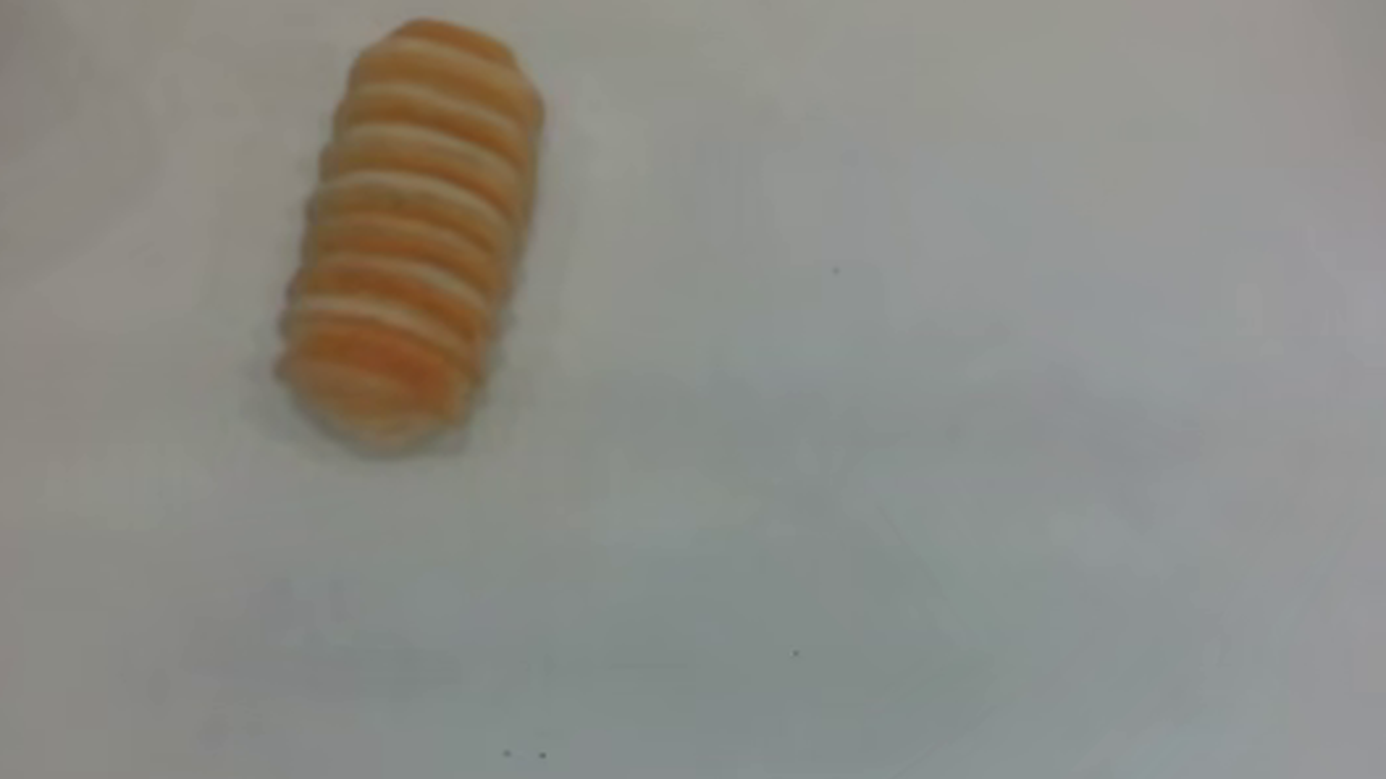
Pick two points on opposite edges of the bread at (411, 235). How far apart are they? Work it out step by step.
Actual span ≈ 6.4 cm
Opposite edges: (309, 212), (521, 261)
Span in pixels = √((521 − 309)² + (261 − 212)²) = 218 px
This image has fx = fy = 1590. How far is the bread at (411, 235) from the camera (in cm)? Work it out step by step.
Distance from the camera = focal length × actual span ÷ span in pixels = 1590 × 6.4 ÷ 218 = 46.7 cm
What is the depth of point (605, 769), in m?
0.44
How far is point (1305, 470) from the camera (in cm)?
49.4
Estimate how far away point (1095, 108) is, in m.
0.55
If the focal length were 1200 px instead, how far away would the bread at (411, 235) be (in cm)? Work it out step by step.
Distance from the camera = focal length × actual span ÷ span in pixels = 1200 × 6.4 ÷ 218 = 35.2 cm
